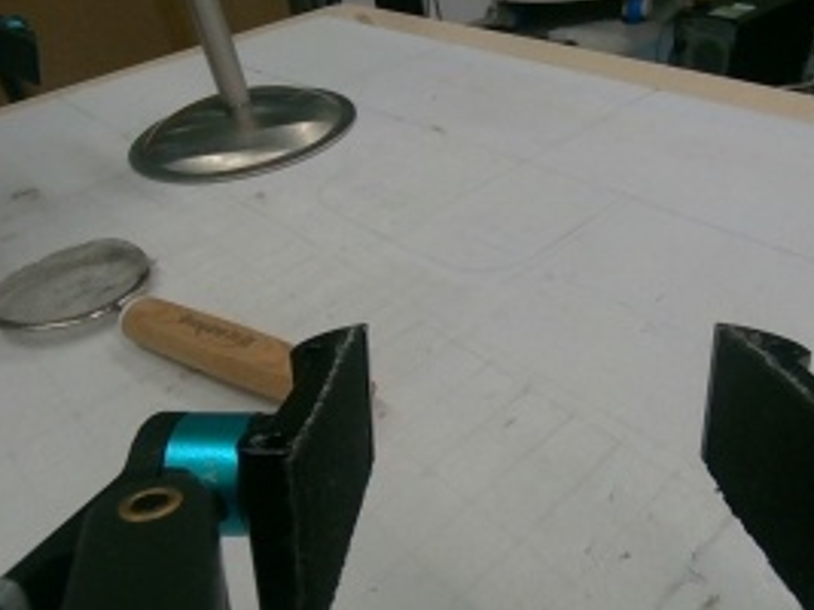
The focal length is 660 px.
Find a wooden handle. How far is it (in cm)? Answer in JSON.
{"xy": [224, 349], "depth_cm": 23.6}
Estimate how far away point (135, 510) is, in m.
0.067
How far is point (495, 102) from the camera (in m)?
0.440
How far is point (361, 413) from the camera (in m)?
0.098
